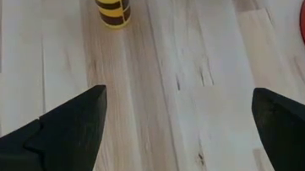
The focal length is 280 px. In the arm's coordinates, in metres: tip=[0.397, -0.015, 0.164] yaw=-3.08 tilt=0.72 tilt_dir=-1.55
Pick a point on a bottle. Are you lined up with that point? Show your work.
Bottle: at (111, 4)
Where the gripper would land if it went straight down: (159, 130)
Gap right in the picture ≈ -0.047 m
Gap up in the picture ≈ 0.104 m
Picture right, in the arm's axes = (cos(yaw), sin(yaw)) = (cos(-3.08), sin(-3.08)) = (-0.998, -0.062)
Picture up, in the arm's axes = (-sin(yaw), cos(yaw)) = (0.062, -0.998)
Move = gap right × picture right + gap up × picture up = -0.047 × (-0.998, -0.062) + 0.104 × (0.062, -0.998) = (0.053, -0.101) m
Target = tip + move = (0.397, -0.015) + (0.053, -0.101) = (0.450, -0.116) m
Length of the move = √(0.053² + (-0.101)²) = 0.114 m
Lined up (within 0.02 m)? 0.114 ≥ 0.02, so no
